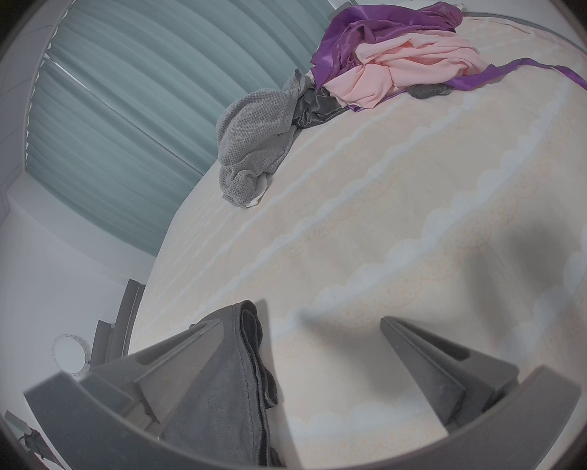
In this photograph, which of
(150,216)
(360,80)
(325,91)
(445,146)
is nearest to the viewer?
(445,146)

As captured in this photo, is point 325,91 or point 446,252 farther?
point 325,91

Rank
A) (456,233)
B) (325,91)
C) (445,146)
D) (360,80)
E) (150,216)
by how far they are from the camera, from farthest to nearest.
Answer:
(150,216)
(325,91)
(360,80)
(445,146)
(456,233)

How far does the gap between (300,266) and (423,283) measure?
9.3 cm

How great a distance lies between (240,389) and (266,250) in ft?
0.434

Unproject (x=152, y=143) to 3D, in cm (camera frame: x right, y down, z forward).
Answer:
(-121.7, -78.5, 113.4)

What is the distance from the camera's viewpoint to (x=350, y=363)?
8.4cm

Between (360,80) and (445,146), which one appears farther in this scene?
(360,80)

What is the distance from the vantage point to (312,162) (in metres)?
0.215

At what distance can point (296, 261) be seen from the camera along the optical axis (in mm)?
152

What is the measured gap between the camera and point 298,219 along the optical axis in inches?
7.01

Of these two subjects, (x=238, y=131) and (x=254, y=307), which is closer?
(x=254, y=307)

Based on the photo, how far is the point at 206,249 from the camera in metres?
0.319

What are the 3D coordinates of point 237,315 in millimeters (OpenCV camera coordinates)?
(-47, 67, 133)

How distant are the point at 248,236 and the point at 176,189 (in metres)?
1.744

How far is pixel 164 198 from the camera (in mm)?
1543

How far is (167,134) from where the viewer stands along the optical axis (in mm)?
1126

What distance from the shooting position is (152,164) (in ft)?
4.142

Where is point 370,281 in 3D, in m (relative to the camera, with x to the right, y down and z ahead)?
(0.049, 0.029, 0.102)

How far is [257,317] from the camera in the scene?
149mm

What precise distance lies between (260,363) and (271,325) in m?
0.032

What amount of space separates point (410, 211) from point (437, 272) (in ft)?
0.148

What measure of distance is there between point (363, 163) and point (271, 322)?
169 millimetres
